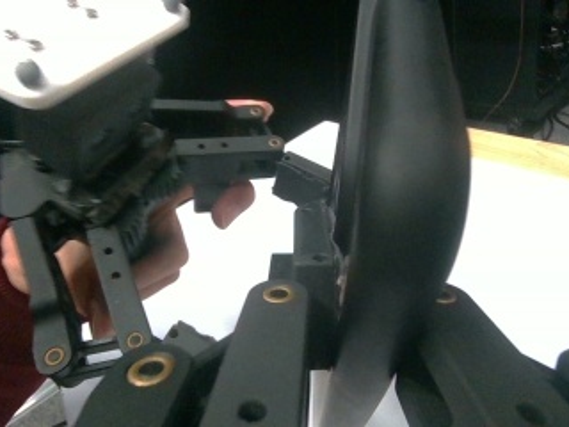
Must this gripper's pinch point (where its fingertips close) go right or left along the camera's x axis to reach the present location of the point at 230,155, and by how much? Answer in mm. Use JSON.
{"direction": "left", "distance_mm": 37}

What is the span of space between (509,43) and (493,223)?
123.1 centimetres

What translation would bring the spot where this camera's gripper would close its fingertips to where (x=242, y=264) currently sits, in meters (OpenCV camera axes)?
(-0.059, 0.050, 0.322)

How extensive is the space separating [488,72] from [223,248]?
1.349 metres

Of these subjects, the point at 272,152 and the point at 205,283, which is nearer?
the point at 272,152

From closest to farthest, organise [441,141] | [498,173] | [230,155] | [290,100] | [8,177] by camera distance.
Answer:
[441,141], [8,177], [230,155], [498,173], [290,100]

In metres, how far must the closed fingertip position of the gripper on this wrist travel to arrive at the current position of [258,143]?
0.081

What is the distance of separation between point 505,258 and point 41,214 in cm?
34.2

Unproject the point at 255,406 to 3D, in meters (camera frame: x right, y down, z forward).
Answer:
(-0.004, 0.024, 0.049)

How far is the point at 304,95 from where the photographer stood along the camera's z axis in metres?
1.445

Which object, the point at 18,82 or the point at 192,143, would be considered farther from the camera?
the point at 192,143

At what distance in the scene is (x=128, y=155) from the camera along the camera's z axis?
0.165 meters

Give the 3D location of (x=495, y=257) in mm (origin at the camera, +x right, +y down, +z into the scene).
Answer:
(188, 39, 336)

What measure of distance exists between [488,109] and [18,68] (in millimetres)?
1652

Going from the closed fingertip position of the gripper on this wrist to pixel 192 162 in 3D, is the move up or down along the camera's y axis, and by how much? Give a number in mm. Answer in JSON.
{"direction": "up", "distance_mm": 29}

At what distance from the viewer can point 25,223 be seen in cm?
13.7

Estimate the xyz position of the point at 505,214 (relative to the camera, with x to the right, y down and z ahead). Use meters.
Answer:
(0.219, 0.001, 0.373)

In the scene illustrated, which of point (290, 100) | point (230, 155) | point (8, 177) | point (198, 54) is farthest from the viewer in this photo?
point (290, 100)

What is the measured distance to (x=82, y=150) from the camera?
14.4cm

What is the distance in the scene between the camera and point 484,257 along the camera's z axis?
0.340 m

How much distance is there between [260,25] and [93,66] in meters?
1.244

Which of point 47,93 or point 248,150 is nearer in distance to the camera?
point 47,93

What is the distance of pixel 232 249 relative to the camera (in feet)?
1.516

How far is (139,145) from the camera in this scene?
168mm

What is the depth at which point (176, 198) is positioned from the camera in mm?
181

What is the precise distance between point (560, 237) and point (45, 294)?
0.382 meters

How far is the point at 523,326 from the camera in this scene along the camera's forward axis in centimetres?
27.8
